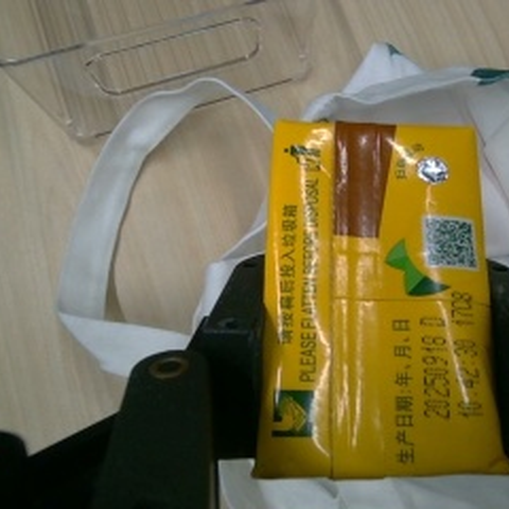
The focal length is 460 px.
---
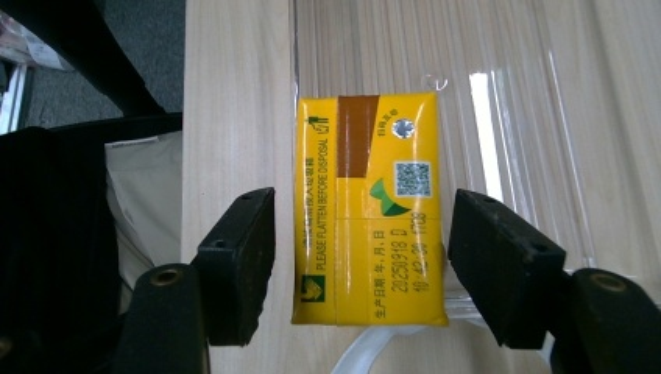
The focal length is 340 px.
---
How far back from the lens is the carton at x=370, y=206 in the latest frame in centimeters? 9 cm
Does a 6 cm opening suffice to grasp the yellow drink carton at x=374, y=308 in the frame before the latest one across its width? Yes
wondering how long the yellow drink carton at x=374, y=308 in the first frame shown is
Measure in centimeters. 6 cm
